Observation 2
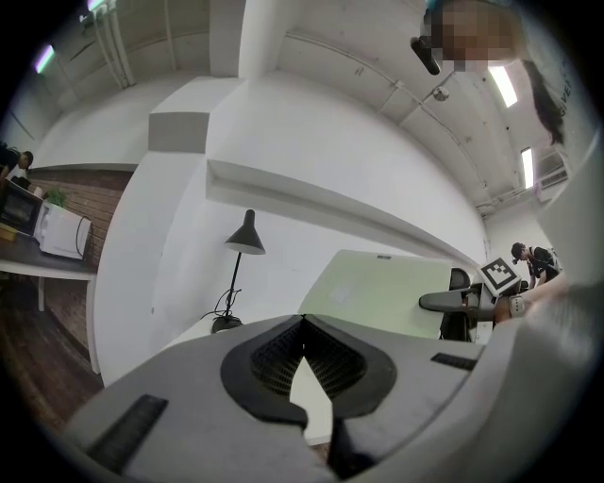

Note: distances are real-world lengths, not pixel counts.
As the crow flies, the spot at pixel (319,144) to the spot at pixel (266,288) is 942 mm.
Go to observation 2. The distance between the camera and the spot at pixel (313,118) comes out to 907 mm.
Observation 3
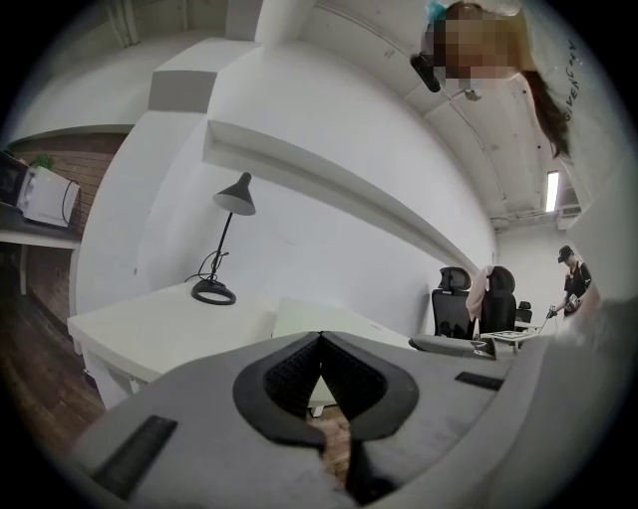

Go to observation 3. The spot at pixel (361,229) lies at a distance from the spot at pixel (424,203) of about 608 mm.
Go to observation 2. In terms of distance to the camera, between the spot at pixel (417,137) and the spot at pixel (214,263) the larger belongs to the spot at pixel (417,137).
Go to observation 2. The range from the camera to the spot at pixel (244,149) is 677 mm.
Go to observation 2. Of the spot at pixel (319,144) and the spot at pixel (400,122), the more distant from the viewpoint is the spot at pixel (400,122).
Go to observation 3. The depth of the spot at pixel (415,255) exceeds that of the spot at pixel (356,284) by 244 mm.
